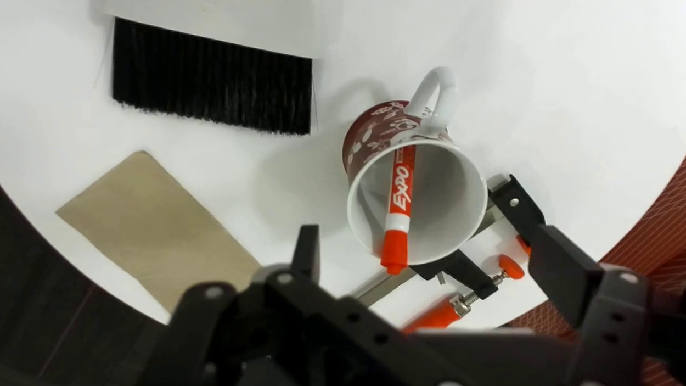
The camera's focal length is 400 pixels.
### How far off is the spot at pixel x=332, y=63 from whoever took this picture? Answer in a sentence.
The spot at pixel x=332, y=63 has a depth from the camera of 29.8 cm.

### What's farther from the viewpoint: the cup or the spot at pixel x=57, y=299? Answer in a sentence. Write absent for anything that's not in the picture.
Between the cup and the spot at pixel x=57, y=299, the greater distance from the camera belongs to the spot at pixel x=57, y=299.

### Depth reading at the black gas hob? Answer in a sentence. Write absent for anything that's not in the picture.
absent

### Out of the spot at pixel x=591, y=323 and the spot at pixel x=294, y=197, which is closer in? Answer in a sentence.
Looking at the spot at pixel x=591, y=323 and the spot at pixel x=294, y=197, what sits nearer the lens is the spot at pixel x=591, y=323.

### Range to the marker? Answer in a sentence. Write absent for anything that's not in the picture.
The marker is at a depth of 25.3 cm.

